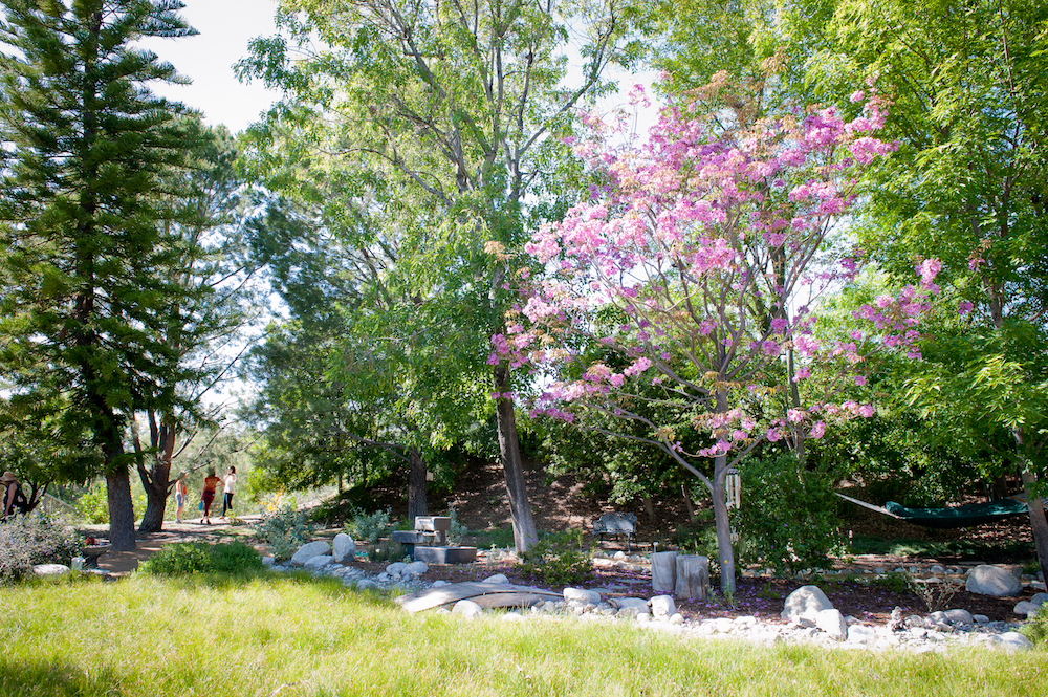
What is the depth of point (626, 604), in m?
5.883
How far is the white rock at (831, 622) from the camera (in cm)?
504.7
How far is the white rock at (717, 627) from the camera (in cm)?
514.1
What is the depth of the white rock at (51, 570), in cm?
605.9
